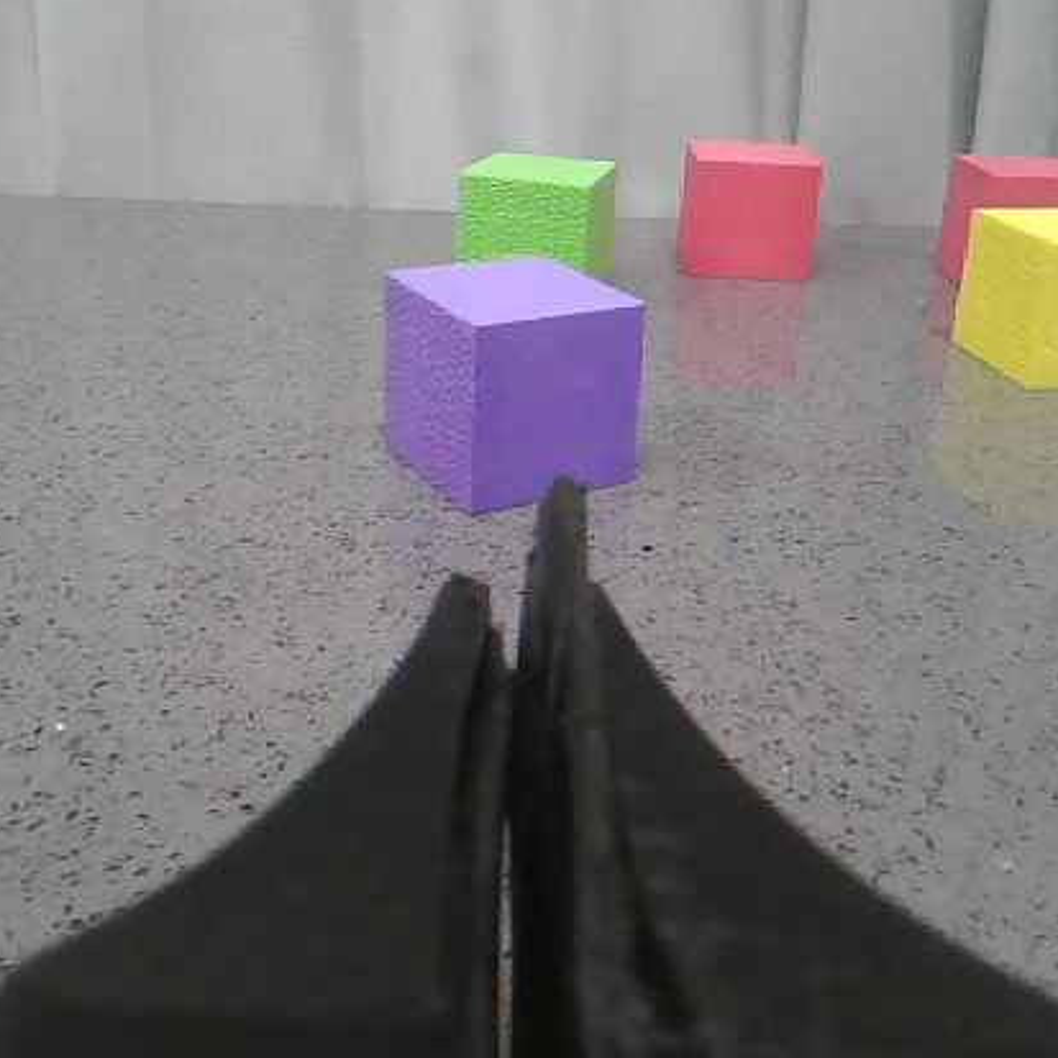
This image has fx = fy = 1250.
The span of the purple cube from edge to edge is 3.2 inches.
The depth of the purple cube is 14.1 inches.
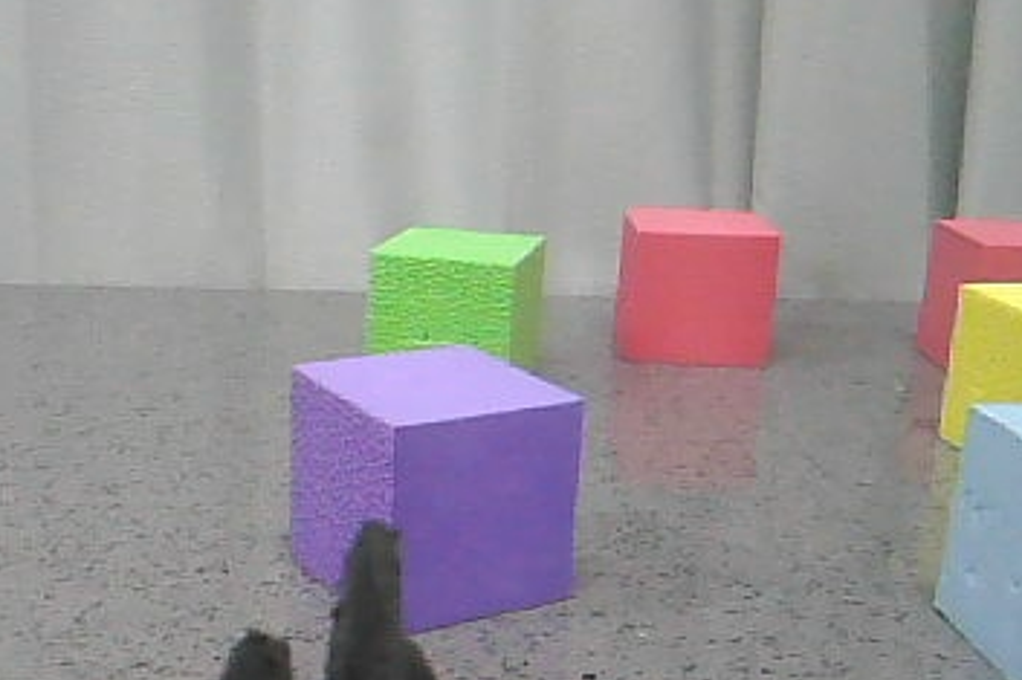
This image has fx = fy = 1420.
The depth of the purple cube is 14.4 inches.
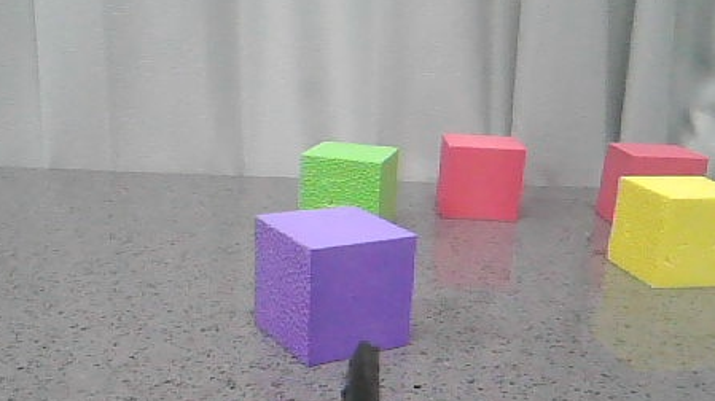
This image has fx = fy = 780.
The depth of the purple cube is 14.3 inches.
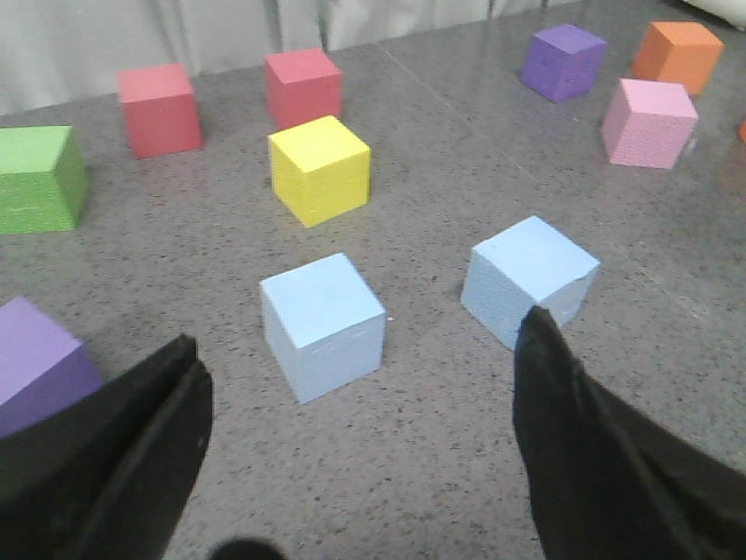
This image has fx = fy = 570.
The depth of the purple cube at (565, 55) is 24.0 inches.
